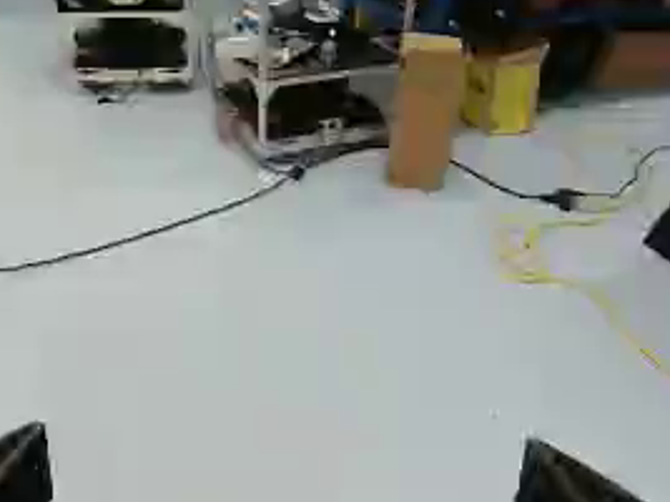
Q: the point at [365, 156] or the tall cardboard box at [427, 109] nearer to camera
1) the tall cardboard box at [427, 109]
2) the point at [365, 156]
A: 1) the tall cardboard box at [427, 109]
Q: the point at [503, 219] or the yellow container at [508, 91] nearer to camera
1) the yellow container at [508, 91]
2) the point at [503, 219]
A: 2) the point at [503, 219]
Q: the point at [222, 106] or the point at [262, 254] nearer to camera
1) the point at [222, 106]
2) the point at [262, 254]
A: 2) the point at [262, 254]
